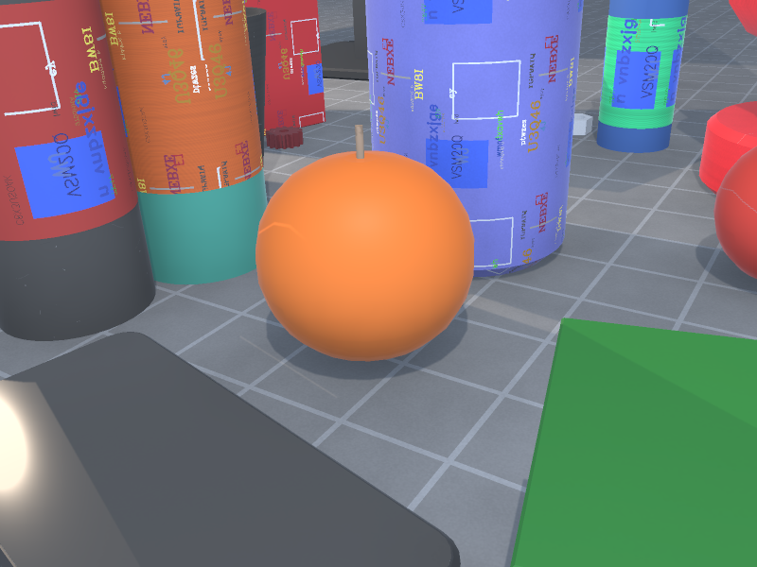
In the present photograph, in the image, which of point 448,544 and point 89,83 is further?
point 89,83

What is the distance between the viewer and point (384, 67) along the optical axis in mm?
276

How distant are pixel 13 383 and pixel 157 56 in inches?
4.88

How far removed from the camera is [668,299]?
0.28 m

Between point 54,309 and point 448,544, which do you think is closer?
point 448,544

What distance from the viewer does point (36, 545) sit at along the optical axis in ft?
0.54

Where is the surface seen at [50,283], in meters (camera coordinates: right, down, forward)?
(-0.116, 0.000, 0.256)

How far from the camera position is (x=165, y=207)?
11.40 inches

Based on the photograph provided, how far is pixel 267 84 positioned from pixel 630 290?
316mm

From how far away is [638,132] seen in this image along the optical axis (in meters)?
0.44

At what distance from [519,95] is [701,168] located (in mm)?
172

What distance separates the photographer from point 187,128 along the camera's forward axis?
27.6cm

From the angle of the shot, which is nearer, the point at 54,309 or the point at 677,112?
the point at 54,309

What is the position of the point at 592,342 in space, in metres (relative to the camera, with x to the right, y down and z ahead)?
(0.039, 0.011, 0.131)

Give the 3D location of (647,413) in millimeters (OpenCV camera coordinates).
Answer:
(41, 20, 112)

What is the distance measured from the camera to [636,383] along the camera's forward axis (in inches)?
4.68

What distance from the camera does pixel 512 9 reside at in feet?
0.82

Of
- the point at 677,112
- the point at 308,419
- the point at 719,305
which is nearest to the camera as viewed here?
the point at 308,419

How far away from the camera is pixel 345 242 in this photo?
207 mm

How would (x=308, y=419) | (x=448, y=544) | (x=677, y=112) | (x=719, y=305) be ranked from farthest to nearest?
(x=677, y=112) > (x=719, y=305) > (x=308, y=419) > (x=448, y=544)

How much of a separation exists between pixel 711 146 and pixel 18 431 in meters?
0.34

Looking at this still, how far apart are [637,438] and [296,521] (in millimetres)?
91

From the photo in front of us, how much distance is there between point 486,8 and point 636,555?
20.5 cm
